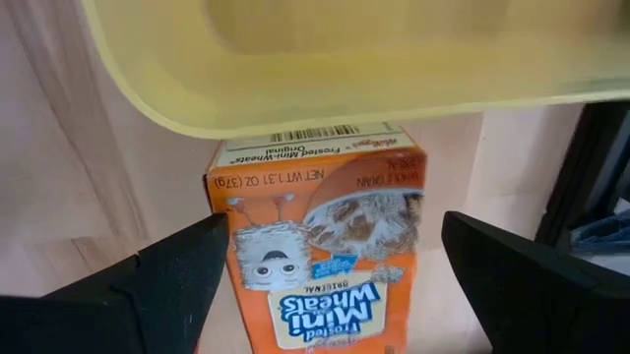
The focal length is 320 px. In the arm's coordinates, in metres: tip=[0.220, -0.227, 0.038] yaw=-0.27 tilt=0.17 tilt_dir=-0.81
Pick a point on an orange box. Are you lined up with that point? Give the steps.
Orange box: at (316, 190)
Where the gripper would land: (340, 220)
Gap right in the picture: about -0.009 m
Gap up in the picture: about 0.012 m
Picture right, in the arm's axes = (cos(yaw), sin(yaw)) = (cos(-0.27), sin(-0.27)) = (0.964, -0.267)
Picture up, in the arm's axes = (-sin(yaw), cos(yaw)) = (0.267, 0.964)
Move = gap right * picture right + gap up * picture up = -0.009 * (0.964, -0.267) + 0.012 * (0.267, 0.964) = (-0.005, 0.014) m
Goal = tip + move = (0.220, -0.227) + (-0.005, 0.014) = (0.215, -0.213) m
Distance to move = sqrt((-0.005)^2 + 0.014^2) = 0.015 m
Lined up (within 0.02 m)? 0.015 < 0.02, so yes
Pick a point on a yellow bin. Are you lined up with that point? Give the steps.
Yellow bin: at (232, 68)
Where the gripper would land: (340, 220)
Gap right in the picture: about -0.035 m
Gap up in the picture: about 0.048 m
Picture right, in the arm's axes = (cos(yaw), sin(yaw)) = (cos(-0.27), sin(-0.27)) = (0.964, -0.267)
Picture up, in the arm's axes = (-sin(yaw), cos(yaw)) = (0.267, 0.964)
Move = gap right * picture right + gap up * picture up = -0.035 * (0.964, -0.267) + 0.048 * (0.267, 0.964) = (-0.021, 0.056) m
Goal = tip + move = (0.220, -0.227) + (-0.021, 0.056) = (0.199, -0.171) m
Distance to move = sqrt((-0.021)^2 + 0.056^2) = 0.060 m
Lined up (within 0.02 m)? 0.060 >= 0.02, so no
